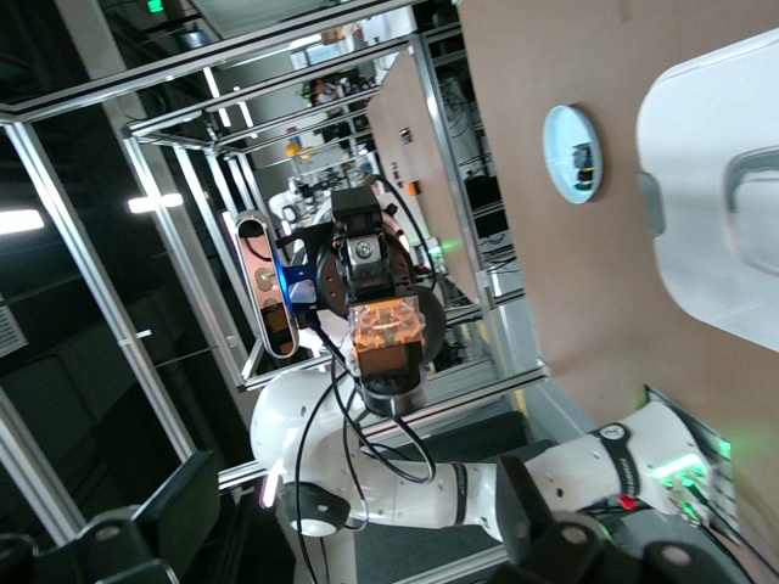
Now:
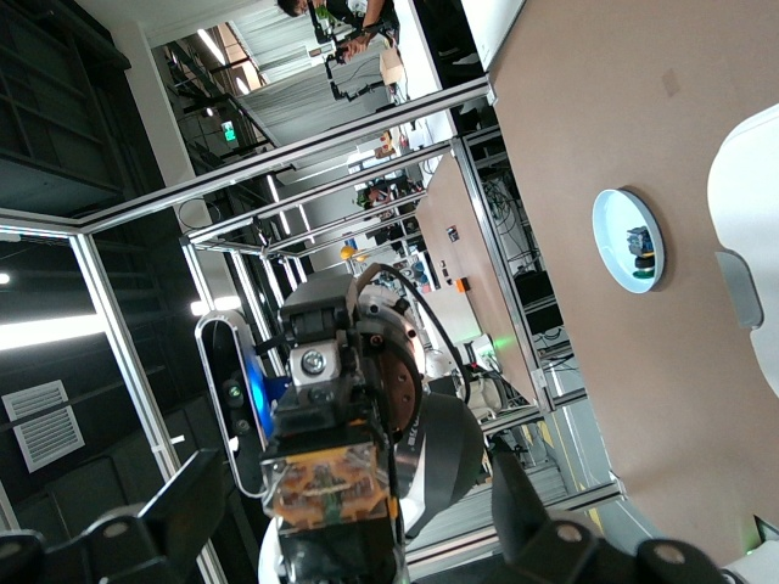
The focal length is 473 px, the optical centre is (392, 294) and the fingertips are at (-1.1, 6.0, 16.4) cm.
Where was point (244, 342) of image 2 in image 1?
[271, 237]
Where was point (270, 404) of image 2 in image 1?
[291, 287]
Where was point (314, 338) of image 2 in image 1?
[359, 233]
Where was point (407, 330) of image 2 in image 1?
[396, 229]
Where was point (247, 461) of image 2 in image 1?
[275, 329]
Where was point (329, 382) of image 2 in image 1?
[376, 263]
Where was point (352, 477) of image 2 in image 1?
[403, 317]
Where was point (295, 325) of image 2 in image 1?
[343, 224]
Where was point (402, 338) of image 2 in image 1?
[395, 236]
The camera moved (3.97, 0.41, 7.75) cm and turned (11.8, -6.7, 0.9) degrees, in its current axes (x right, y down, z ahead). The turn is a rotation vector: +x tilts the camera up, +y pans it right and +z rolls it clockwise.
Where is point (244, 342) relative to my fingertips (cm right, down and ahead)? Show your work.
Same point in image 1: (271, 237)
Lens distortion: small
With the camera's turn undone = (271, 237) rotated by (-11.8, 6.7, -0.9) degrees = (329, 337)
Disparity in x = 329 - 244 = 85 px
Pixels from centre = 329 - 392 = -63 px
Depth = (focal length * move right - pixels from centre * move ahead) / disparity = (473 * 3.97 - (-63) * 7.75) / 85 = (1877.81 - (-488.25)) / 85 = 2366.06 / 85 = 27.8 cm
Right of the camera = (x - centre x) * depth / focal length = (244 - 392) * 27.8 / 473 = -8.7 cm
Down from the camera = (y - centre y) * depth / focal length = (342 - 294) * 27.8 / 473 = 2.8 cm
From the fingertips = (right, down, depth) - fingertips = (-8.7, 2.8, 27.8) - (-1.1, 6.0, 16.4) = (-7.6, -3.2, 11.4) cm
Between the fingers? no
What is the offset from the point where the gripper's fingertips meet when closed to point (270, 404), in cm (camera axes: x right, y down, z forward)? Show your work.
Same point in image 1: (291, 287)
Lens distortion: small
With the camera's turn undone = (291, 287) rotated by (-11.8, 6.7, -0.9) degrees = (347, 386)
Disparity in x = 347 - 270 = 77 px
Pixels from centre = 347 - 392 = -45 px
Depth = (focal length * move right - pixels from centre * move ahead) / disparity = (473 * 3.97 - (-45) * 7.75) / 77 = (1877.81 - (-348.75)) / 77 = 2226.56 / 77 = 28.9 cm
Right of the camera = (x - centre x) * depth / focal length = (270 - 392) * 28.9 / 473 = -7.5 cm
Down from the camera = (y - centre y) * depth / focal length = (404 - 294) * 28.9 / 473 = 6.7 cm
From the fingertips = (right, down, depth) - fingertips = (-7.5, 6.7, 28.9) - (-1.1, 6.0, 16.4) = (-6.4, 0.7, 12.5) cm
Between the fingers? no
